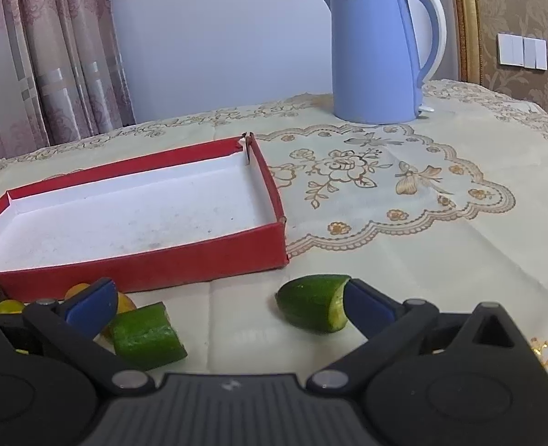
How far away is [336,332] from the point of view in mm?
179

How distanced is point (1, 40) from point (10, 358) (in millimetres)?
1059

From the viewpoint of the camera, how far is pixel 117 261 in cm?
19.7

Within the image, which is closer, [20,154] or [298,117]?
[298,117]

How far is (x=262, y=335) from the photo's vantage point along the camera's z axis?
0.183m

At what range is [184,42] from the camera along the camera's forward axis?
1.110 metres

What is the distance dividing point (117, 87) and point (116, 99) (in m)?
0.054

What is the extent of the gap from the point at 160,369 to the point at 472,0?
3.414 ft

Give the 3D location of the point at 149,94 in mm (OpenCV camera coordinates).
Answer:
(-499, -518, 1253)

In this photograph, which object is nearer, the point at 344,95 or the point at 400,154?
the point at 400,154

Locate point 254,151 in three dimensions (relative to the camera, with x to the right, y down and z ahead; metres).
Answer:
(-0.020, -0.073, 0.347)

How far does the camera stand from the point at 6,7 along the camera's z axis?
24.11 inches

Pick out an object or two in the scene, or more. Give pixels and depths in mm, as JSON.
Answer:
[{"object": "blue electric kettle", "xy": [379, 49], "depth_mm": 447}]

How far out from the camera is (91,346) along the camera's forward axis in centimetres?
6.5

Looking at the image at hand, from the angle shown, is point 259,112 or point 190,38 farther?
point 190,38

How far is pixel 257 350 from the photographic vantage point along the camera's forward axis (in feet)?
0.571

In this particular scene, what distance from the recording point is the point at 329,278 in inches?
7.04

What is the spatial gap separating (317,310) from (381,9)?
0.450 metres
